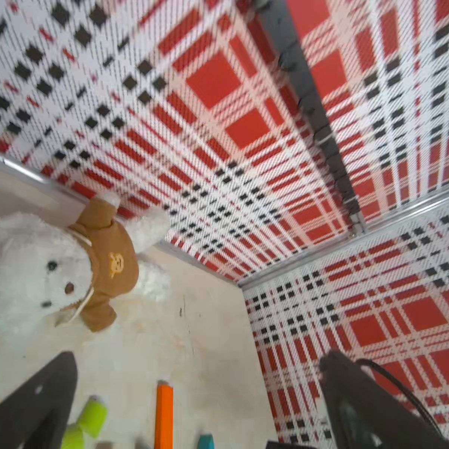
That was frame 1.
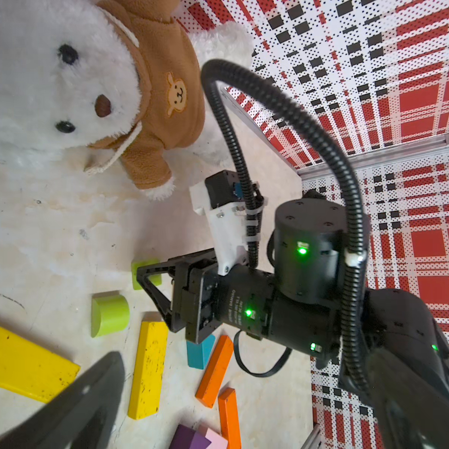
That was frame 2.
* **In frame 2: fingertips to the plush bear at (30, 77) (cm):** 20.0
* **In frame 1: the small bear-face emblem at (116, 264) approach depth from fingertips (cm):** 27.0
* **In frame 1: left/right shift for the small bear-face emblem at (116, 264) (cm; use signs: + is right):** -12.9
